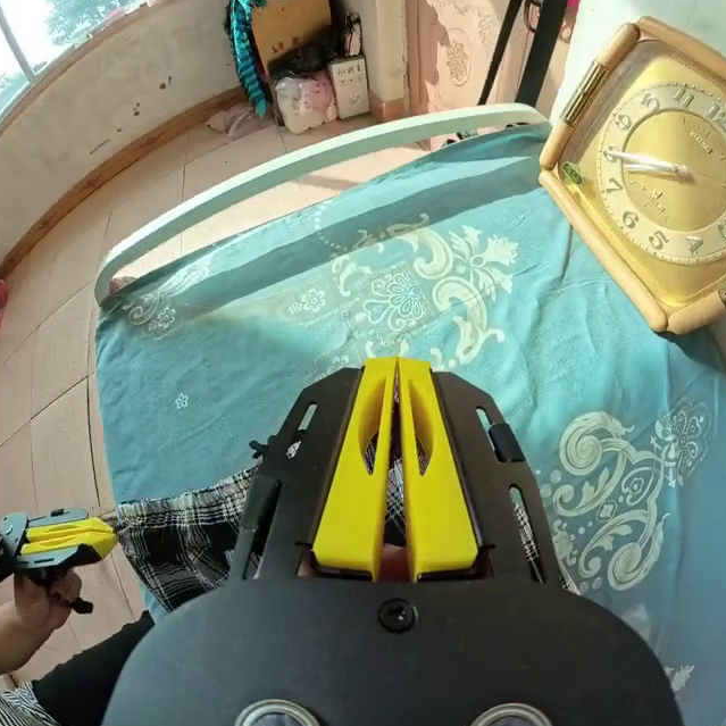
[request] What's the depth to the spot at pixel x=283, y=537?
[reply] Around 62 millimetres.
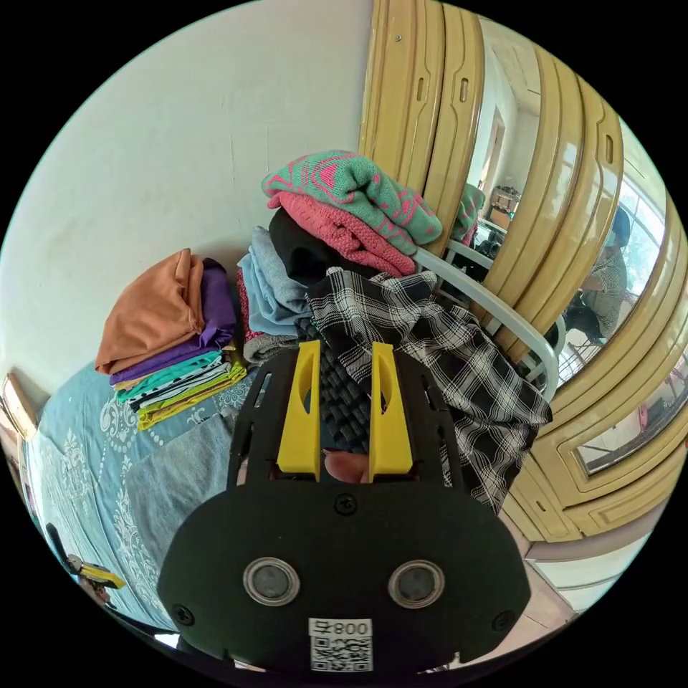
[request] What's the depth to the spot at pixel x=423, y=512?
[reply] Around 41 millimetres.
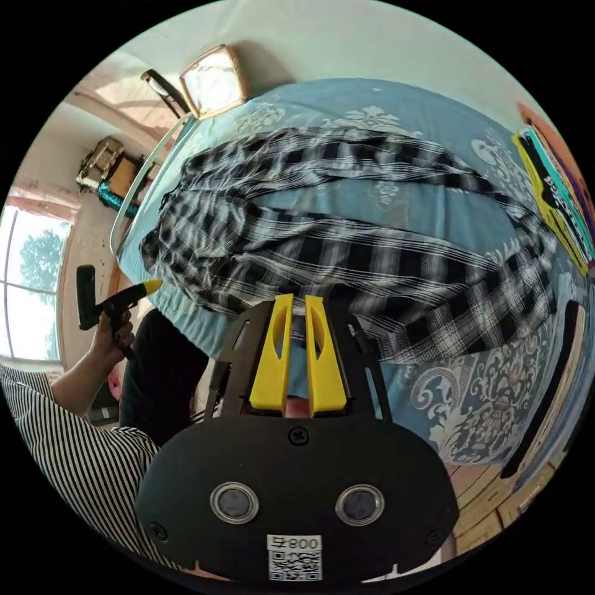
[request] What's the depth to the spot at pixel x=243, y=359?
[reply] Around 74 millimetres.
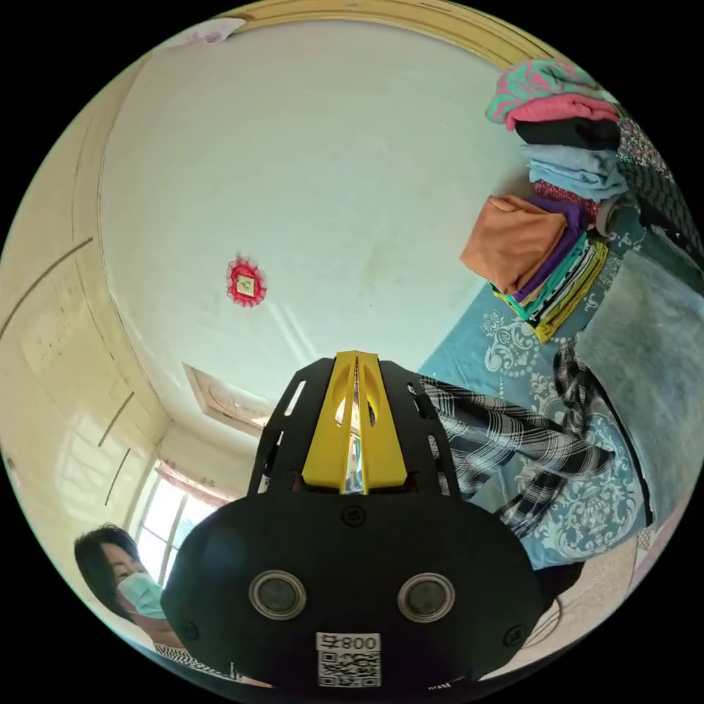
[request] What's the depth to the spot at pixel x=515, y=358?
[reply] Around 526 millimetres.
